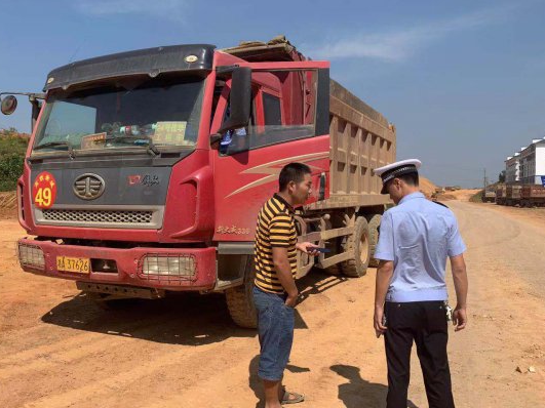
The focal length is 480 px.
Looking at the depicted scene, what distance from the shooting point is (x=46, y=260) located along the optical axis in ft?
16.0

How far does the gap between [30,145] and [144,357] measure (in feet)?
8.74

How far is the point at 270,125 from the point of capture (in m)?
5.21

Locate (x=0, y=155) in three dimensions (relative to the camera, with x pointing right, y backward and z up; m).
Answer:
(-17.31, -30.50, 3.10)

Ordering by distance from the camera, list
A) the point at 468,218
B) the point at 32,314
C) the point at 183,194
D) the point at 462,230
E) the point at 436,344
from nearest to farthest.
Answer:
the point at 436,344, the point at 183,194, the point at 32,314, the point at 462,230, the point at 468,218

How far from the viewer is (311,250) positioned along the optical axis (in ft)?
10.8

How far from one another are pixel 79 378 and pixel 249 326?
1.90 meters

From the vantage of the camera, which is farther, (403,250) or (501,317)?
(501,317)

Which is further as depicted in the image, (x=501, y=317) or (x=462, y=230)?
(x=462, y=230)

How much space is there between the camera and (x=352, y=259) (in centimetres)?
836

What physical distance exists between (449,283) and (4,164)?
84.7 ft

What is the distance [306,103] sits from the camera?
5535 millimetres

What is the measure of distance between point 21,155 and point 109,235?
29.4 m

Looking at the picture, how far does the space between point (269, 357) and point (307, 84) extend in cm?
327

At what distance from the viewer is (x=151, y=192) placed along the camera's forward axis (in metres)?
4.43

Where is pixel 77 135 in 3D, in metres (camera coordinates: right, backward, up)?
(-2.03, -5.02, 0.71)

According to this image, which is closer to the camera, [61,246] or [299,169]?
[299,169]

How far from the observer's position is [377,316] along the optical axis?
2814mm

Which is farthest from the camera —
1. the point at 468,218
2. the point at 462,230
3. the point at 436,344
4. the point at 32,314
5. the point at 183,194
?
the point at 468,218

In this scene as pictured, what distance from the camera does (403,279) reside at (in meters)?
2.76

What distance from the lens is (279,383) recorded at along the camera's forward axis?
3.32m

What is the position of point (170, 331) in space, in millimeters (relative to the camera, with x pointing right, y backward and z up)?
(-1141, -5392, -1434)

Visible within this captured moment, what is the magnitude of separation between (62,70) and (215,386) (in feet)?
12.4
